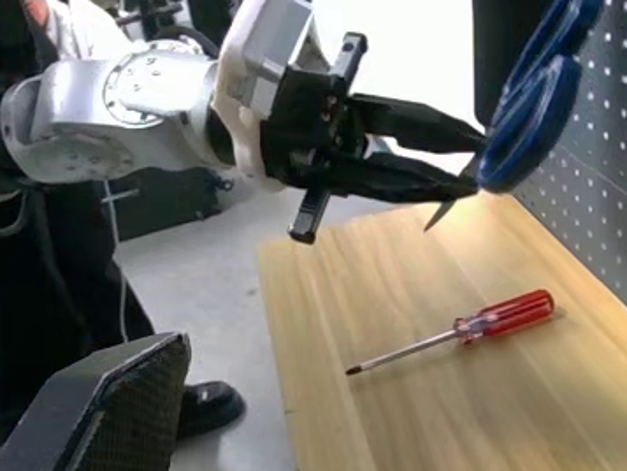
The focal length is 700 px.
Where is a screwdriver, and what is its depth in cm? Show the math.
Pixel: (531, 308)
Edge pixels: (345, 370), (552, 301)
Size in the image = sqrt((552 - 345)^2 + (370 - 301)^2) = 218 px
Real size ≈ 17.8 cm
Distance = focal length * real size / size in the image = 700 * 17.8 / 218 = 57.2 cm
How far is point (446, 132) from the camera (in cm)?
37.4
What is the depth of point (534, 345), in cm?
54.7
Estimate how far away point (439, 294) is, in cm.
63.5
